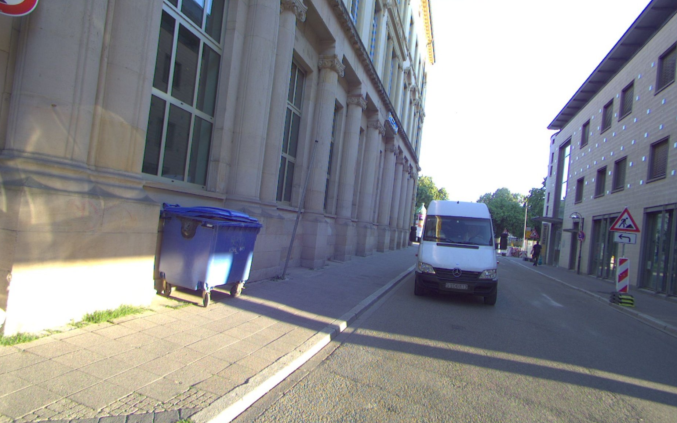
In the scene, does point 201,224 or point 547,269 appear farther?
point 547,269

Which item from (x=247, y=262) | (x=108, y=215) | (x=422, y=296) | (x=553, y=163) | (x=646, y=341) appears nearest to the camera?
(x=108, y=215)

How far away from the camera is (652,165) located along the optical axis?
49.1 feet

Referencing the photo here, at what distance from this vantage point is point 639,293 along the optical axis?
46.8ft

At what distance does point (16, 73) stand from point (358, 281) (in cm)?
759

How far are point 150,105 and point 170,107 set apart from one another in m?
1.32

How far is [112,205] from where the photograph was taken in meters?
4.13

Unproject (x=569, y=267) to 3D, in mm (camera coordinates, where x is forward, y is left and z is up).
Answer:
(23953, -15510, -3648)

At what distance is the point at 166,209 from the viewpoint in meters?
5.31

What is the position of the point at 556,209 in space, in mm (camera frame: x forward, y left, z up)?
(29420, -17868, 144)

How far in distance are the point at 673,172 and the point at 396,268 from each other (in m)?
10.9

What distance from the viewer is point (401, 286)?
34.0ft

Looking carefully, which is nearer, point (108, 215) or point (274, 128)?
point (108, 215)

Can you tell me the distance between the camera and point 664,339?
713 cm

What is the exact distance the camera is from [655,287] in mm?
13665

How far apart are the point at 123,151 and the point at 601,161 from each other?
23859mm

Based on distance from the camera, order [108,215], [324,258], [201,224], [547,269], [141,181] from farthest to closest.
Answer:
[547,269] > [324,258] > [201,224] > [141,181] > [108,215]

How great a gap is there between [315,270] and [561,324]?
594 centimetres

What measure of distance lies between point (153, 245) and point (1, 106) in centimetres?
201

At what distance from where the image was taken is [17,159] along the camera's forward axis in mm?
3473

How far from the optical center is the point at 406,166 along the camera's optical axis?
26657 millimetres

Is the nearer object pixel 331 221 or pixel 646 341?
pixel 646 341

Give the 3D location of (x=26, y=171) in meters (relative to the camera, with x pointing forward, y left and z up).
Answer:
(3.48, 2.94, 0.36)
